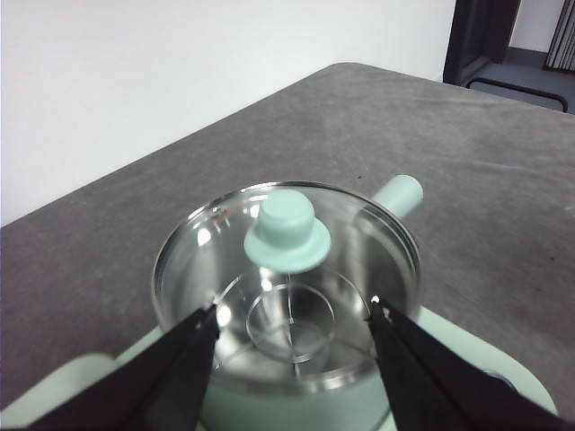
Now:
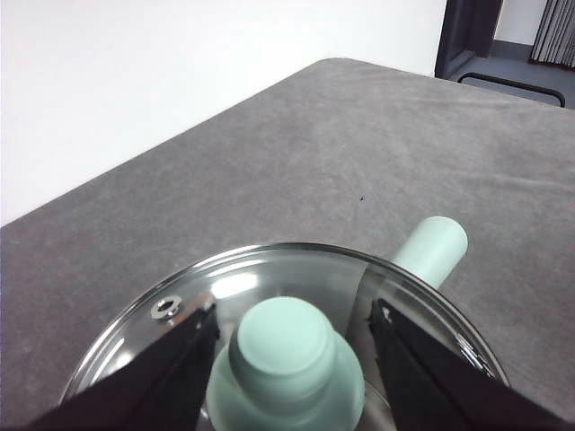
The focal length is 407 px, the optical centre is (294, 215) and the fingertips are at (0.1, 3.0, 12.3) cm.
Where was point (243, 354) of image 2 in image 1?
[264, 210]
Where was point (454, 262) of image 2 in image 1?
[413, 205]
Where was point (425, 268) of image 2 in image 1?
[390, 205]
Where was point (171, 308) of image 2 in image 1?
[220, 211]
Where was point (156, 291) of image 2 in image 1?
[212, 204]
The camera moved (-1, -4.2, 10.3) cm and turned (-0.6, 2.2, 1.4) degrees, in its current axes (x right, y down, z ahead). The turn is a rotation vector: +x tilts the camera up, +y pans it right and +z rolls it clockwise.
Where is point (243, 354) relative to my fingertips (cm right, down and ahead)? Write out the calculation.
Match in image 1: (264, 210)
Lens distortion: small
Without the rotation = (264, 210) rotated by (0.6, -2.2, -1.4) degrees = (248, 207)
Shift in y = 207 - 354 = -147 px
Pixels from centre = 207 - 215 = -8 px
Depth = (focal length · move down - pixels from centre · move ahead) / shift = (407 · (-4.2) - (-8) · 10.3) / (-147) = (-1709.4 - (-82.4)) / (-147) = -1627 / (-147) = 11.1 cm
Right of the camera = (x - centre x) · depth / focal length = (243 - 294) · 11.1 / 407 = -1.4 cm
Down from the camera = (y - centre y) · depth / focal length = (354 - 215) · 11.1 / 407 = 3.8 cm
From the fingertips = (right, down, depth) - fingertips = (-1.4, 3.8, 11.1) - (0.1, 3.0, 12.3) = (-1.5, 0.8, -1.2) cm
Between the fingers? yes
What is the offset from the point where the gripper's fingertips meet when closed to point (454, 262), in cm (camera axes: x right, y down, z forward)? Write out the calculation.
Match in image 1: (413, 205)
Lens distortion: small
Without the rotation = (413, 205) rotated by (0.6, -2.2, -1.4) degrees = (396, 198)
Shift in y = 198 - 262 = -64 px
Pixels from centre = 198 - 215 = -17 px
Depth = (focal length · move down - pixels from centre · move ahead) / shift = (407 · (-4.2) - (-17) · 10.3) / (-64) = (-1709.4 - (-175.1)) / (-64) = -1534.3 / (-64) = 24.0 cm
Right of the camera = (x - centre x) · depth / focal length = (454 - 294) · 24.0 / 407 = 9.4 cm
Down from the camera = (y - centre y) · depth / focal length = (262 - 215) · 24.0 / 407 = 2.8 cm
From the fingertips = (right, down, depth) - fingertips = (9.4, 2.8, 24.0) - (0.1, 3.0, 12.3) = (9.3, -0.2, 11.7) cm
Between the fingers? no
